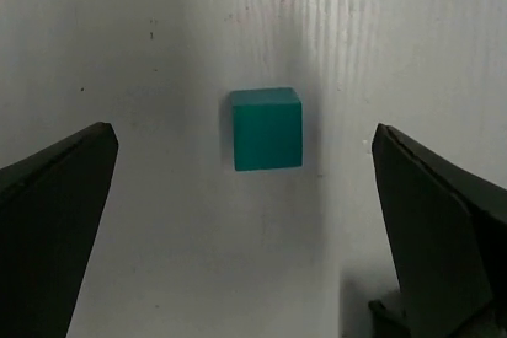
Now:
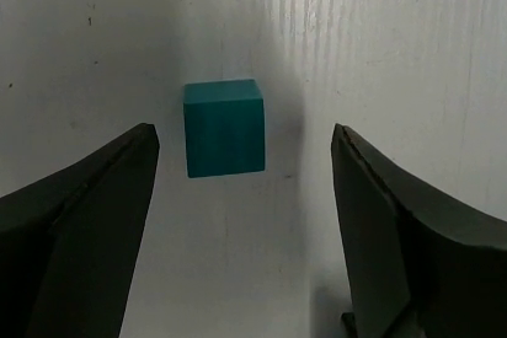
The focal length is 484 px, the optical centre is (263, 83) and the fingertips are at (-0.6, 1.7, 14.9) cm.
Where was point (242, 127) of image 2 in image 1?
[282, 128]
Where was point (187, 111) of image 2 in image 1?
[235, 113]
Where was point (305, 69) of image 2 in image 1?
[337, 79]
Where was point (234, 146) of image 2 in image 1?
[275, 144]
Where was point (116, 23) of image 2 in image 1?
[174, 37]
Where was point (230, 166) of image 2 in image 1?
[271, 162]
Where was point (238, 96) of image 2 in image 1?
[278, 101]
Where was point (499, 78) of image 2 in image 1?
out of view
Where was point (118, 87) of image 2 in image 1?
[175, 92]
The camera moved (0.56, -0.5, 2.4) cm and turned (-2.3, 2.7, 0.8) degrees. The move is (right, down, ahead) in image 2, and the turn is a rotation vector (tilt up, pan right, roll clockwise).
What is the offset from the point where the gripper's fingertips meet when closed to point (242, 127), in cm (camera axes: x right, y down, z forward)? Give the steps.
Same point in image 1: (282, 128)
Lens distortion: small
Corrected for the turn = (282, 128) rotated by (2.3, -2.7, -0.8) degrees = (260, 108)
Shift in y = 108 - 127 = -19 px
Pixels from centre = 108 - 83 = 25 px
Depth = (focal length * move down - pixels from centre * move ahead) / shift = (484 * (-0.5) - 25 * 2.4) / (-19) = (-242 - 60) / (-19) = -302 / (-19) = 15.9 cm
Right of the camera = (x - centre x) * depth / focal length = (242 - 263) * 15.9 / 484 = -0.7 cm
Down from the camera = (y - centre y) * depth / focal length = (127 - 83) * 15.9 / 484 = 1.4 cm
From the fingertips = (right, down, depth) - fingertips = (-0.7, 1.4, 15.9) - (-0.6, 1.7, 14.9) = (-0.1, -0.3, 1.0) cm
Between the fingers? maybe
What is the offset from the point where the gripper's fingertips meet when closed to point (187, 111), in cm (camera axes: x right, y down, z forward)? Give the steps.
Same point in image 1: (235, 113)
Lens distortion: small
Corrected for the turn = (235, 113) rotated by (2.3, -2.7, -0.8) degrees = (212, 94)
Shift in x = 212 - 187 = 25 px
Pixels from centre = 212 - 263 = -51 px
Depth = (focal length * move right - pixels from centre * move ahead) / shift = (484 * 0.56 - (-51) * 2.4) / 25 = (271.04 - (-122.4)) / 25 = 393.44 / 25 = 15.7 cm
Right of the camera = (x - centre x) * depth / focal length = (187 - 263) * 15.7 / 484 = -2.5 cm
Down from the camera = (y - centre y) * depth / focal length = (111 - 83) * 15.7 / 484 = 0.9 cm
From the fingertips = (right, down, depth) - fingertips = (-2.5, 0.9, 15.7) - (-0.6, 1.7, 14.9) = (-1.9, -0.8, 0.8) cm
Between the fingers? maybe
